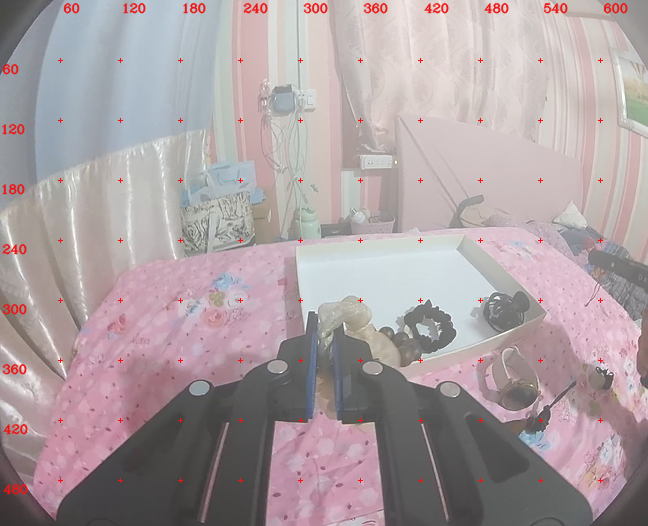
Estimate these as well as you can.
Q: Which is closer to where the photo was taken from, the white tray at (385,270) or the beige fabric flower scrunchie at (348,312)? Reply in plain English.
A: The beige fabric flower scrunchie is in front.
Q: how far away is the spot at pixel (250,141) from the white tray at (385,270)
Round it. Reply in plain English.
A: 84 cm or so.
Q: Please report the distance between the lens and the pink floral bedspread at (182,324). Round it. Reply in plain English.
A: That's 28 cm.
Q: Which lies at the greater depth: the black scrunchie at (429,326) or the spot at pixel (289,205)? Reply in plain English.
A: I'd go with the spot at pixel (289,205).
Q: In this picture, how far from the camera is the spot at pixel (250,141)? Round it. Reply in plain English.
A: Around 93 cm.
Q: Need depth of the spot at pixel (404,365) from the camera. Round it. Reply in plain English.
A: Depth: 20 cm.
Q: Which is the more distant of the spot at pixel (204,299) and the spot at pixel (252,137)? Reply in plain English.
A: The spot at pixel (252,137), I'd say.
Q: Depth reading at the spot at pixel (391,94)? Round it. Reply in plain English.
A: I'd estimate 89 cm.
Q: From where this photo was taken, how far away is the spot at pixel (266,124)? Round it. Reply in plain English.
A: That's 90 cm.
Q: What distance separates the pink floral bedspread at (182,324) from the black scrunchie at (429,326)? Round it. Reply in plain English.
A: 32 cm
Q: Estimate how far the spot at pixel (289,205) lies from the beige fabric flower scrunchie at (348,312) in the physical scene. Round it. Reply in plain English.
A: About 102 cm.
